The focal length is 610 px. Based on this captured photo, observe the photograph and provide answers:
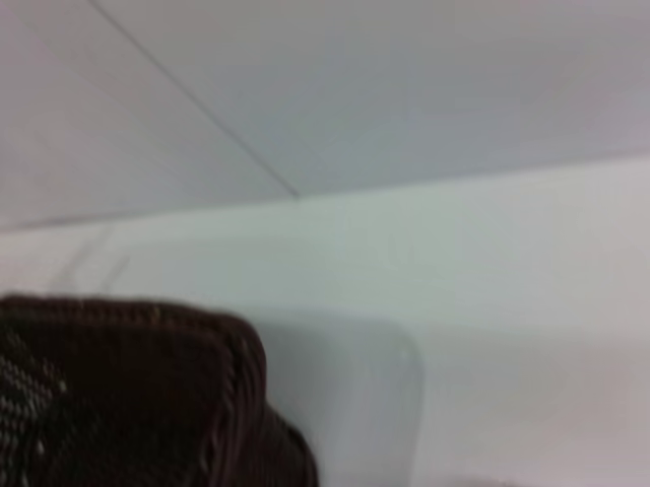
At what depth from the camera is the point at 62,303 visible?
14.85 inches

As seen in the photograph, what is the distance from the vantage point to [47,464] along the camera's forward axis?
0.44 meters

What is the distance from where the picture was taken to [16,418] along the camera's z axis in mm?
443

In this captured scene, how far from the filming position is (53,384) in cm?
45.2
